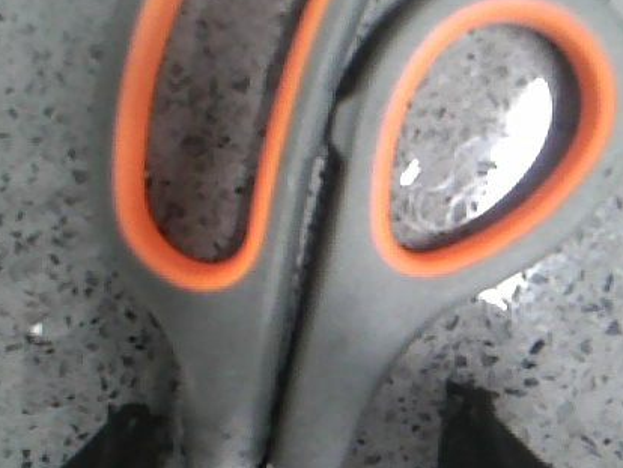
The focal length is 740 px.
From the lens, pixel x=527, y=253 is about four inches away.
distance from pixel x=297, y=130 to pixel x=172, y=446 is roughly two inches
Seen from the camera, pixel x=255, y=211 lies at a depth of four inches.
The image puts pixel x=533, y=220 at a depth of four inches.
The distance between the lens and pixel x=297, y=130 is four inches.
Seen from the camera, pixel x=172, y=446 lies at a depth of five inches.
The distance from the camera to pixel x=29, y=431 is five inches.
